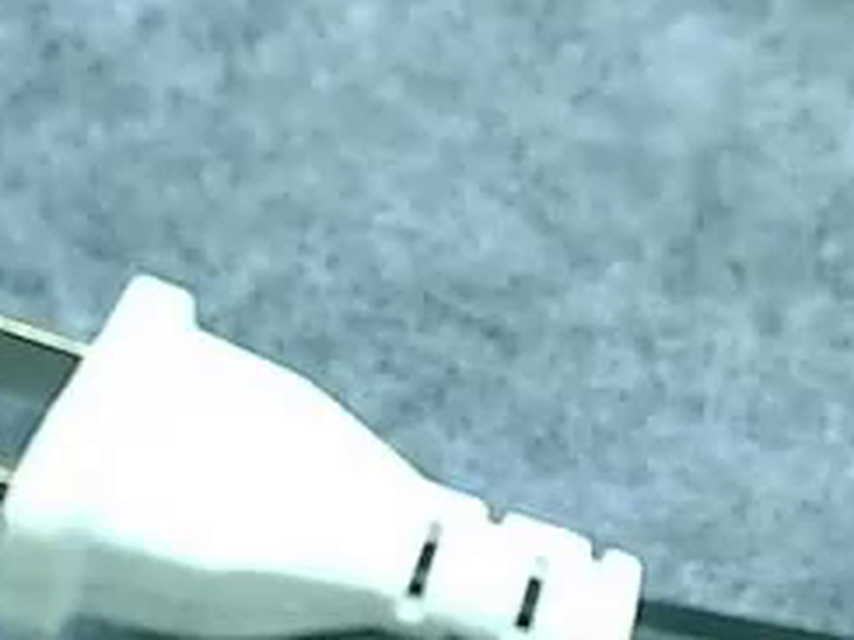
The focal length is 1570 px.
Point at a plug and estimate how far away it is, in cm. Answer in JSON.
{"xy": [194, 498], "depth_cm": 12.2}
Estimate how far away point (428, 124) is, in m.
0.147
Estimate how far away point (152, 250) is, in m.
0.147
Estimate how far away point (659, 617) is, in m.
0.135
